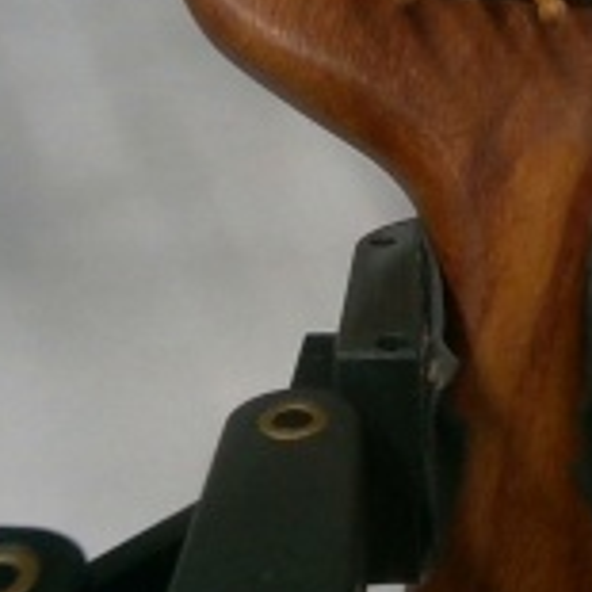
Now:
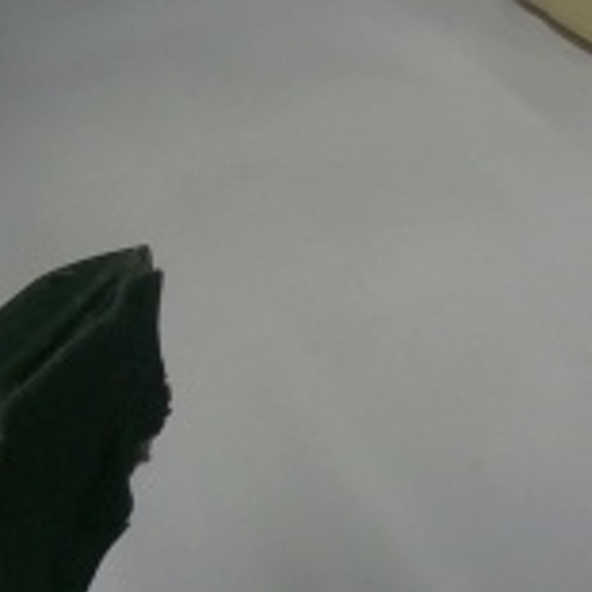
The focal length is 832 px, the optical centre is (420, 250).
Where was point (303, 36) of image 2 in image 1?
hidden
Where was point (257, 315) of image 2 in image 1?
hidden
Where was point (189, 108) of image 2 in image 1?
[238, 118]
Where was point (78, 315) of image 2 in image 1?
on the gripper
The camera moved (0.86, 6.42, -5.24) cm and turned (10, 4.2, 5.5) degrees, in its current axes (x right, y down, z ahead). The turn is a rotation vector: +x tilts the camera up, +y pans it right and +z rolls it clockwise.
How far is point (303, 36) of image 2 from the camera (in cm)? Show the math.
In image 1: hidden, so can't triangulate
Depth: about 35.3 cm
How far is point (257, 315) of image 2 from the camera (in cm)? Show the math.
In image 1: hidden, so can't triangulate
Depth: about 24.2 cm
